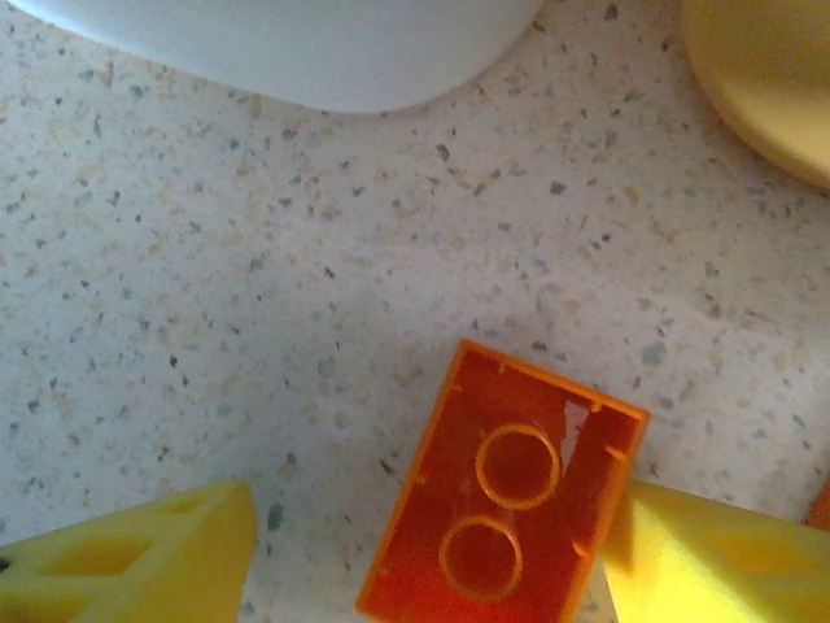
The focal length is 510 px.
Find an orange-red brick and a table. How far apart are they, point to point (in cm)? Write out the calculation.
Orange-red brick: pixel (512, 482), depth ≈ 8.8 cm
Table: pixel (261, 287), depth ≈ 11.3 cm
Gap in the image plane ≈ 6.2 cm
Depth gap = 11.3 - 8.8 = 2.5 cm
Straight-line distance = √(gap in the image plane² + depth gap²) = √(6.2² + 2.5²) = 6.7 cm
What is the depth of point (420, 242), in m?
0.11
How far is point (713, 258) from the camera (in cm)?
10.1
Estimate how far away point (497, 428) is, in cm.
8.6
